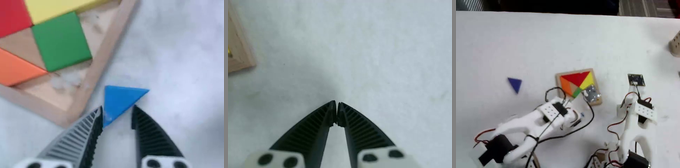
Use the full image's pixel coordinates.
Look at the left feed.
**How far off is the light blue triangle at (120,99) from the green square at (61,40) (mm)? Just the number.**
63

**Compute the depth of the green square at (61,40) in camera coordinates. I need it in mm. Just the number.**
119

**What's the camera depth reading for the surface at (123,13) (mm)? Just the number.**
115

